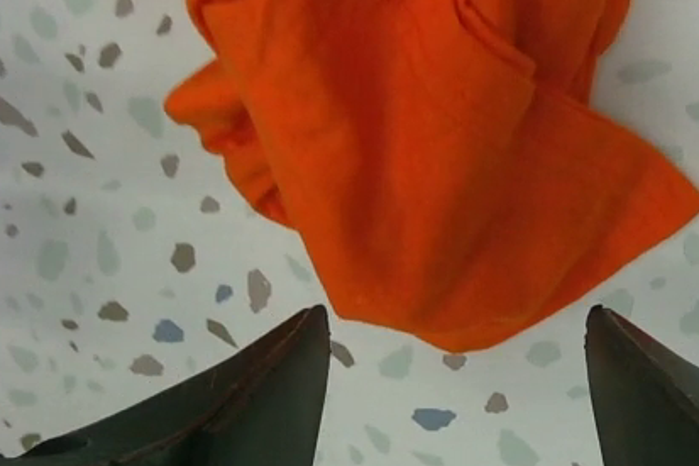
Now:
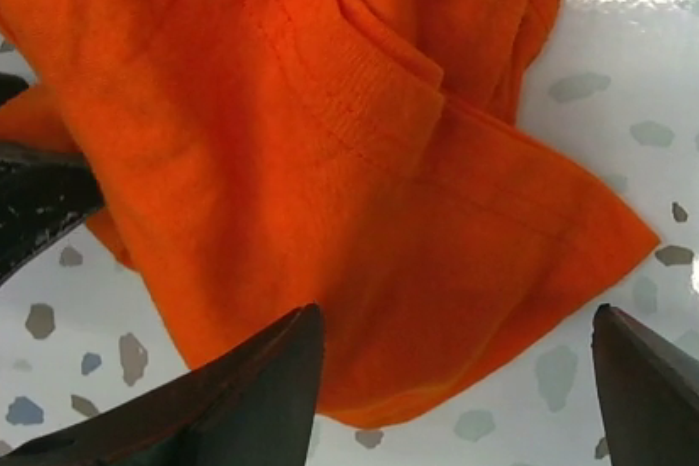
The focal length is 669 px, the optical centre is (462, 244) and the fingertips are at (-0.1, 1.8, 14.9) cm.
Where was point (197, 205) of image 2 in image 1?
[341, 167]
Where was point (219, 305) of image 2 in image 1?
[352, 246]
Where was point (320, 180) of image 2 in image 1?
[436, 150]
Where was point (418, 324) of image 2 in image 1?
[502, 267]
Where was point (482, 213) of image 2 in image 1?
[560, 177]
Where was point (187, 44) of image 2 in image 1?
[341, 45]
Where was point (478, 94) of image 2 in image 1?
[560, 81]
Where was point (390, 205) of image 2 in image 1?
[485, 172]
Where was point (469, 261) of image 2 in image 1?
[545, 217]
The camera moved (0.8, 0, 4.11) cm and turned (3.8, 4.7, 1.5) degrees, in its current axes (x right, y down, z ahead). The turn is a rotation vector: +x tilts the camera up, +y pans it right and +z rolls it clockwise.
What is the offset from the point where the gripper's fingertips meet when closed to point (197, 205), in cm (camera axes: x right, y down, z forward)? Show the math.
Same point in image 1: (341, 167)
Lens distortion: small
With the camera's turn undone = (341, 167) rotated by (-3.8, -4.7, -1.5) degrees = (283, 215)
Disparity in x = 283 - 197 = 86 px
Pixels from centre = 283 - 462 = -179 px
Depth = (focal length × move right - pixels from centre × move ahead) / disparity = (669 × 0.8 - (-179) × 4.11) / 86 = (535.2 - (-735.69)) / 86 = 1270.89 / 86 = 14.8 cm
Right of the camera = (x - centre x) × depth / focal length = (197 - 462) × 14.8 / 669 = -5.9 cm
Down from the camera = (y - centre y) × depth / focal length = (205 - 244) × 14.8 / 669 = -0.9 cm
Offset = (right, down, depth) - fingertips = (-5.9, -0.9, 14.8) - (-0.1, 1.8, 14.9) = (-5.8, -2.7, -0.1) cm
Between the fingers? no
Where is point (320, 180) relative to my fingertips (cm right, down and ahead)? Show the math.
Same point in image 1: (436, 150)
Lens distortion: small
With the camera's turn undone = (436, 150) rotated by (-3.8, -4.7, -1.5) degrees = (379, 196)
Disparity in x = 379 - 320 = 59 px
Pixels from centre = 379 - 462 = -83 px
Depth = (focal length × move right - pixels from centre × move ahead) / disparity = (669 × 0.8 - (-83) × 4.11) / 59 = (535.2 - (-341.13)) / 59 = 876.33 / 59 = 14.9 cm
Right of the camera = (x - centre x) × depth / focal length = (320 - 462) × 14.9 / 669 = -3.2 cm
Down from the camera = (y - centre y) × depth / focal length = (180 - 244) × 14.9 / 669 = -1.4 cm
Offset = (right, down, depth) - fingertips = (-3.2, -1.4, 14.9) - (-0.1, 1.8, 14.9) = (-3.1, -3.2, 0.0) cm
Between the fingers? no
